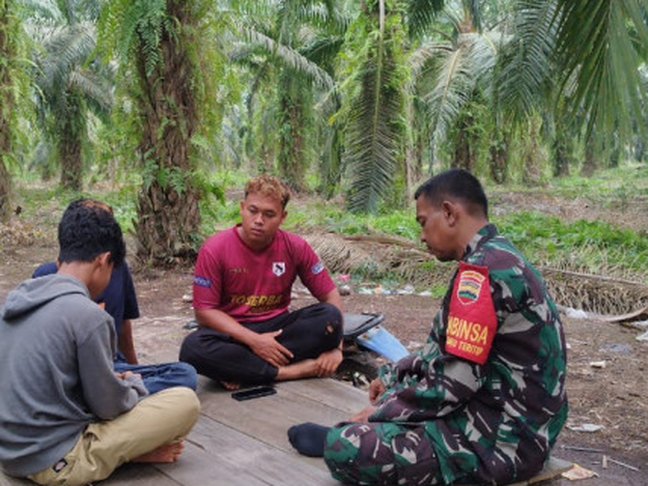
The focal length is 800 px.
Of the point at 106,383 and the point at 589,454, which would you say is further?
the point at 589,454

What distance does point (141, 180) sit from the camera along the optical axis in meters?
9.00

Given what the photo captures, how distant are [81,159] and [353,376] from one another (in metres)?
18.4

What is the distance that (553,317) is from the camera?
8.56 ft

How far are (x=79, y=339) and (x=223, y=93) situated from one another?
7.33 metres

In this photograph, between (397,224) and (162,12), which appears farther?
(397,224)

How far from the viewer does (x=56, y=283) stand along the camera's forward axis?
2498 mm

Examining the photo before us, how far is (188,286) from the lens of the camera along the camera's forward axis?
861 cm

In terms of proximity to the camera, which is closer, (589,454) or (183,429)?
(183,429)

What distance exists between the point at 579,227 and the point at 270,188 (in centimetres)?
720

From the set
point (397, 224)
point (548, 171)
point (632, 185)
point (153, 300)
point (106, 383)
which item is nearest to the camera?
point (106, 383)

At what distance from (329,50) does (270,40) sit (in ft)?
5.35

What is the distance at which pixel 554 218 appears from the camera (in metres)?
11.7

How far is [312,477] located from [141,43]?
701 centimetres

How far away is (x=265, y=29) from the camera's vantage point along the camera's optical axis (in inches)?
769

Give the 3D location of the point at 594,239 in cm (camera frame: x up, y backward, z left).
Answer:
(3, -965, -310)

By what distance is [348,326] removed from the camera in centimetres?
473

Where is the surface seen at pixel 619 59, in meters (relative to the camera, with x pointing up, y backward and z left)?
(0.61, -2.84, -0.99)

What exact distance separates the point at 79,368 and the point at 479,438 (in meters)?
1.27

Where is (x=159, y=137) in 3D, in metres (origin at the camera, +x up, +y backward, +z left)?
(1.19, -8.86, 1.85)

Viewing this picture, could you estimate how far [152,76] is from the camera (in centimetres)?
877

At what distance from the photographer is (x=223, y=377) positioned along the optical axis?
391 cm

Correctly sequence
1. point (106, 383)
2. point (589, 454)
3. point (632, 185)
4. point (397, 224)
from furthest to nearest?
point (632, 185) → point (397, 224) → point (589, 454) → point (106, 383)
